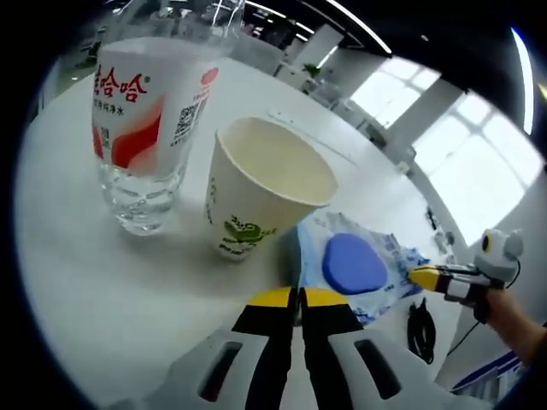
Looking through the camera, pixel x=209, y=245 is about 12.1 centimeters away.
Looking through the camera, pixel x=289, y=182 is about 12.4 centimeters away.
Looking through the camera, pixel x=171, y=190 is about 8.1 centimeters away.
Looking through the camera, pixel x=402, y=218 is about 44.7 centimeters away.
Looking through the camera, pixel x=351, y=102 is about 308.5 centimeters away.
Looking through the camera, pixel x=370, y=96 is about 295.3 centimeters away.
